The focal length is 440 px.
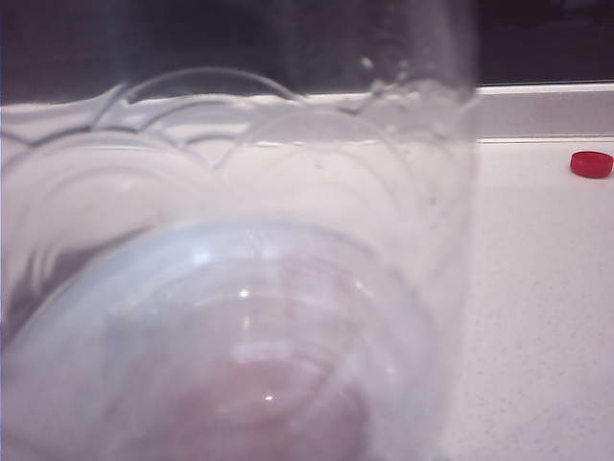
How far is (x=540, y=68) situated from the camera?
460 mm

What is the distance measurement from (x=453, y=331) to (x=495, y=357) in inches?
1.00

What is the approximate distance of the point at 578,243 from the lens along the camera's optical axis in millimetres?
306

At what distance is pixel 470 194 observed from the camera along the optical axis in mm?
384

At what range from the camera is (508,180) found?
40.1 cm

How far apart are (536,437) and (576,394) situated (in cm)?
3.3

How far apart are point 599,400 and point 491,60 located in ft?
1.22

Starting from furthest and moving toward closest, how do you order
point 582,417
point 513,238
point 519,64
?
point 519,64 > point 513,238 > point 582,417

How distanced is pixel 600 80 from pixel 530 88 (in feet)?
0.24

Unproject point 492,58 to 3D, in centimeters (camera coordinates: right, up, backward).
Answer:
(19.0, 18.0, -46.2)

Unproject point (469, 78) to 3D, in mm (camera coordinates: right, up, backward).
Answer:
(169, 162, -472)

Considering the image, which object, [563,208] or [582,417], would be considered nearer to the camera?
[582,417]

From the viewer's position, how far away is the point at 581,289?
0.864 ft

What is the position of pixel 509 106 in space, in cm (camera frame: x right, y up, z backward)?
(20.7, 12.9, -46.0)

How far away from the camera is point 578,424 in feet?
0.62

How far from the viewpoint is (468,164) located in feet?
1.44

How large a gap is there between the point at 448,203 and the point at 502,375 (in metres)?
0.19

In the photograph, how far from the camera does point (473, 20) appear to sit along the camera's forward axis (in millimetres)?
449

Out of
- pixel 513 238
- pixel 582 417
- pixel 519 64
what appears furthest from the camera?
pixel 519 64

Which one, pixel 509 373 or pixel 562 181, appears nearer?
pixel 509 373

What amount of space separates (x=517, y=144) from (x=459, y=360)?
1.080 ft

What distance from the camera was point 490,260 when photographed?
29.7 cm

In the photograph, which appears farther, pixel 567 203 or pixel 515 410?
pixel 567 203
